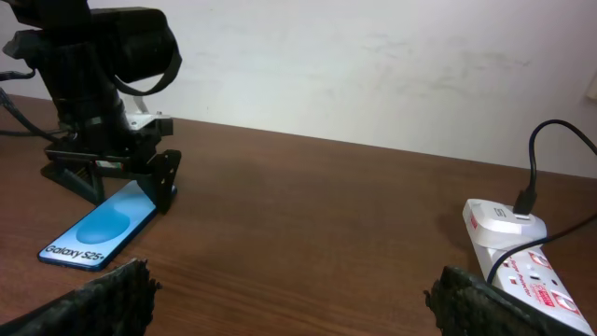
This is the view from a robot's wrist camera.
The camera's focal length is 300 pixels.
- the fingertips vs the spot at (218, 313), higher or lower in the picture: higher
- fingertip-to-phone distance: 32.1 centimetres
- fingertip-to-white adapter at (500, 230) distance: 31.2 centimetres
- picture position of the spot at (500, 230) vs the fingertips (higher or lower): higher
